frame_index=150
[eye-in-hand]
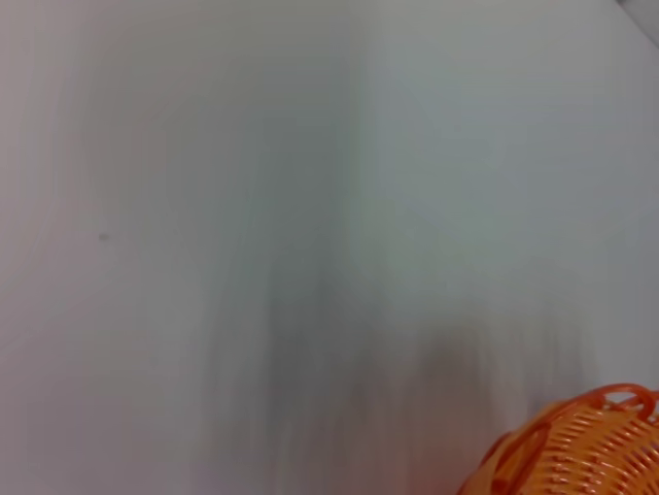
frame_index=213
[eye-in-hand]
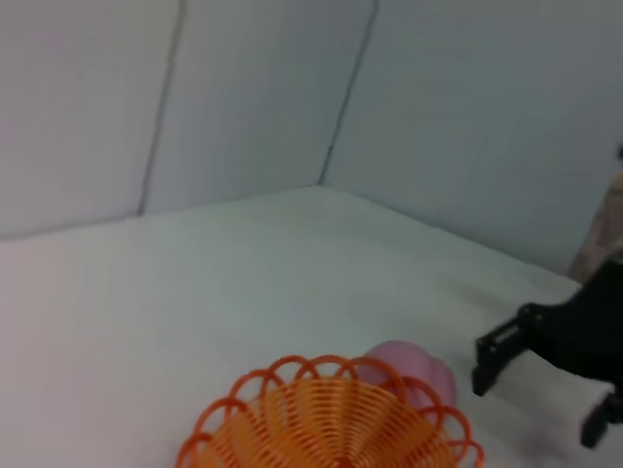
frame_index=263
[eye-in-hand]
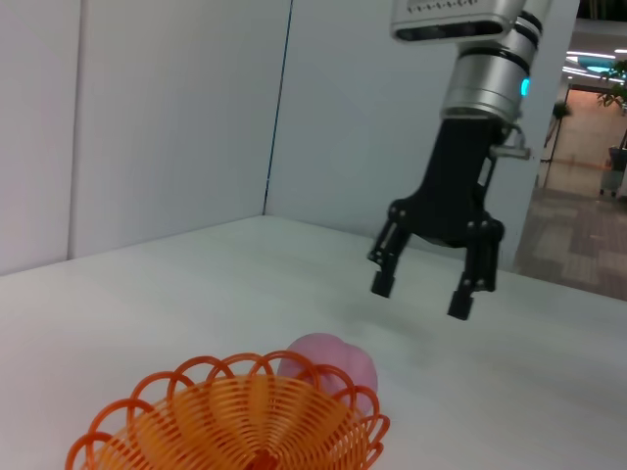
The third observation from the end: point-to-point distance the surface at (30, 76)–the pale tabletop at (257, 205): 3 inches
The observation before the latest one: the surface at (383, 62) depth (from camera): 36 inches
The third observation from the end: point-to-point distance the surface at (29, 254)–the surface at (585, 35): 15 inches
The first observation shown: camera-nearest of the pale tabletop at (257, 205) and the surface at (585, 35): The pale tabletop at (257, 205)
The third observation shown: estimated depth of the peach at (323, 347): 15 inches
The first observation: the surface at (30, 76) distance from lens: 6 inches
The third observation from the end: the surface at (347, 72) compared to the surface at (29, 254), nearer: The surface at (29, 254)
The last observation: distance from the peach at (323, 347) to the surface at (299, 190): 24 inches
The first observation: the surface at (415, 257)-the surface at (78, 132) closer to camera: The surface at (78, 132)
